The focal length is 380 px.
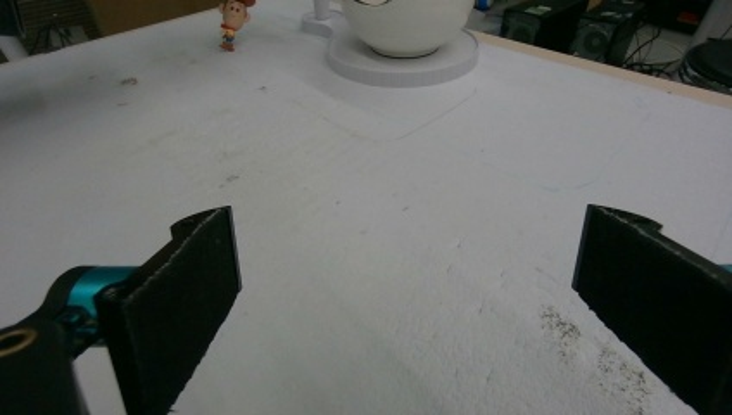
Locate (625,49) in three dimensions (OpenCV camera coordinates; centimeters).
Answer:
(108.0, -65.4, 154.5)

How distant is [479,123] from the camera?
307mm

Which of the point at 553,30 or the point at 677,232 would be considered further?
the point at 553,30

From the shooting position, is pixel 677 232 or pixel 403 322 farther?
pixel 677 232

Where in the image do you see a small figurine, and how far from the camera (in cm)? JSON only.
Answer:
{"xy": [232, 21], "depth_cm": 44.8}

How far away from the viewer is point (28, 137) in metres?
0.324

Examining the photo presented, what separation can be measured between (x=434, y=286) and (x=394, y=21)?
25.0 cm

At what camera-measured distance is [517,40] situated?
1468 millimetres

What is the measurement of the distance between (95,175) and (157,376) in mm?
278

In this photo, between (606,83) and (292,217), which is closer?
(292,217)

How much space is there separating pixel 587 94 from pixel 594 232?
0.304 m

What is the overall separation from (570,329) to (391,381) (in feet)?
0.284

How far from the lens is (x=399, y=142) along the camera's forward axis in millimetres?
291

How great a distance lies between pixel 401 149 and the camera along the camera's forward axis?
284 millimetres

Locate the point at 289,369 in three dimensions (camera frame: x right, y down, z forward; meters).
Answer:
(-0.033, 0.071, 0.164)

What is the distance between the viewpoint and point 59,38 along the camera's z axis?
1.680 m

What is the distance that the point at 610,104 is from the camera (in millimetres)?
321

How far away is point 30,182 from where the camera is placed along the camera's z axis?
10.82 inches
